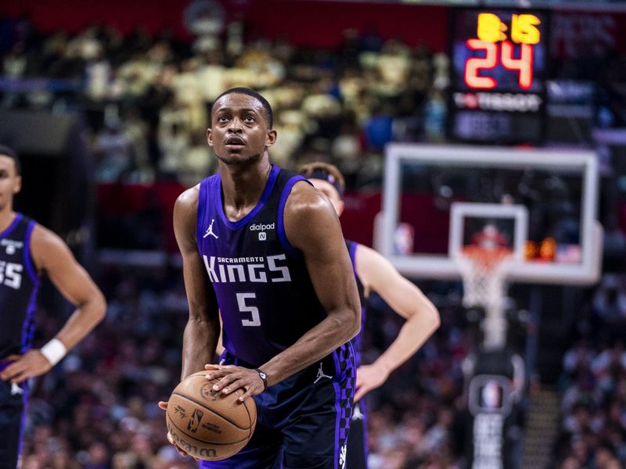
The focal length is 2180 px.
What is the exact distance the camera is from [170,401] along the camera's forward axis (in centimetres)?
838

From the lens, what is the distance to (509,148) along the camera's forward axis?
25781mm

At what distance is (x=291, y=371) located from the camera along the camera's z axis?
27.4ft

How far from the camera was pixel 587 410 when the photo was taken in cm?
2984

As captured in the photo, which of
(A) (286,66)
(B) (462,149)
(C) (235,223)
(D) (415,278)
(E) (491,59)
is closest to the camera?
(C) (235,223)

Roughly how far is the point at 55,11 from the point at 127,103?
971 centimetres

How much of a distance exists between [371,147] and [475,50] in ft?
44.1

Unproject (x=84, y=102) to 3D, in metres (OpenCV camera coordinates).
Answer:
(-3.89, -2.25, 36.94)

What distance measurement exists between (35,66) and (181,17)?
725 cm

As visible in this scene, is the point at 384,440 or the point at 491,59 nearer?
the point at 491,59

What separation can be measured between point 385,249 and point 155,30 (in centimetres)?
2119

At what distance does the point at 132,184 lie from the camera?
3544 centimetres

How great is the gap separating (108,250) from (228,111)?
27.9 meters

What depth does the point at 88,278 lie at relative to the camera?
12.7 metres

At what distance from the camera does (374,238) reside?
34.7 m

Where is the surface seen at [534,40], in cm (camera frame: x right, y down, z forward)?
(220, -194, 2167)

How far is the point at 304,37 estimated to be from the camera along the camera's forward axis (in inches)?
1788

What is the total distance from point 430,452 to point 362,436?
48.7ft

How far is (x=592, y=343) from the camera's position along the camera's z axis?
111 feet

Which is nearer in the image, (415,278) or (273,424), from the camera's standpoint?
(273,424)

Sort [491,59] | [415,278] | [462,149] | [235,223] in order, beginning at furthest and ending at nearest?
[415,278], [462,149], [491,59], [235,223]

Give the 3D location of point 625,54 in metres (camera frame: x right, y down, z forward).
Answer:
(5.57, -3.21, 38.78)

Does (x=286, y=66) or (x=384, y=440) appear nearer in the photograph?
(x=384, y=440)
